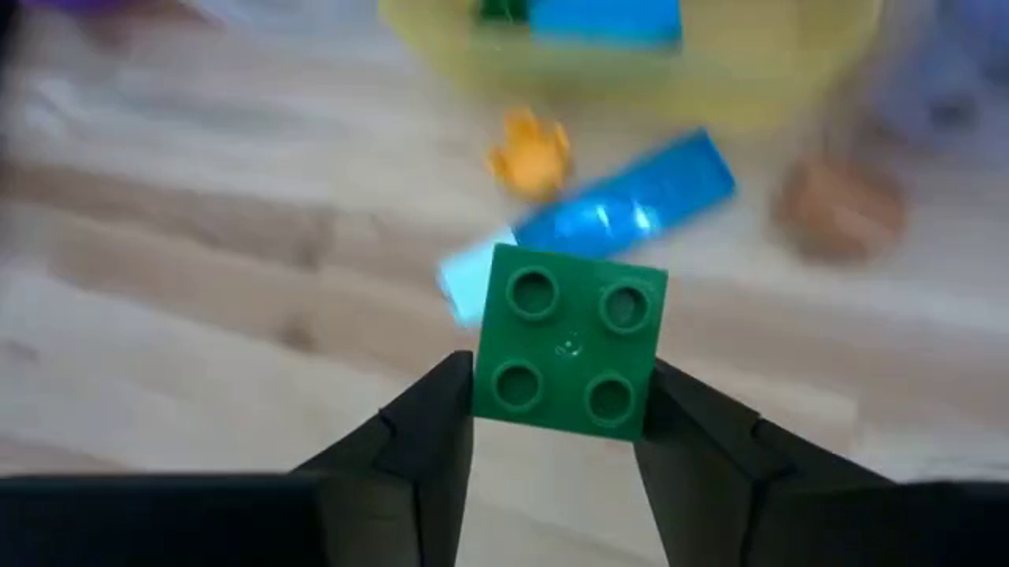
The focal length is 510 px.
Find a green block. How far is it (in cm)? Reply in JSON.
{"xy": [569, 353], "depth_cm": 8.7}
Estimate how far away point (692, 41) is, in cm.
24.0
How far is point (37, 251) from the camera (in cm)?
32.0
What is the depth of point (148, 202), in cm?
30.5
